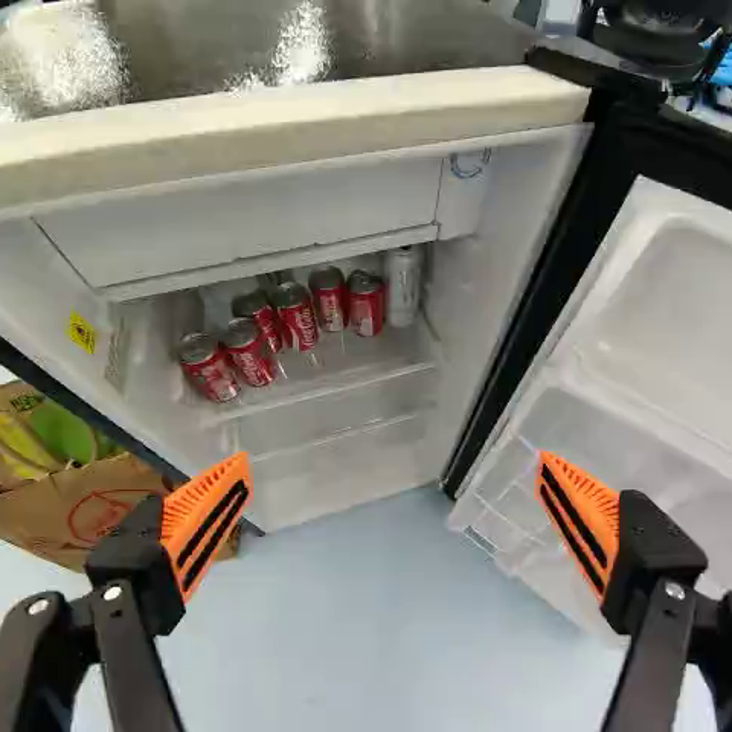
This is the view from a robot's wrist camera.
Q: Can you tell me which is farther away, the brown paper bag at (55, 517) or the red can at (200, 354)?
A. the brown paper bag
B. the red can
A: A
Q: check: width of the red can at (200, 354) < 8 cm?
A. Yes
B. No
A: A
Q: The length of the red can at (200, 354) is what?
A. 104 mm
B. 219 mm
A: A
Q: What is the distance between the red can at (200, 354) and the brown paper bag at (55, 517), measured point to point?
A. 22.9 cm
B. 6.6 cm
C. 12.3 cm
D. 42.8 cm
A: D
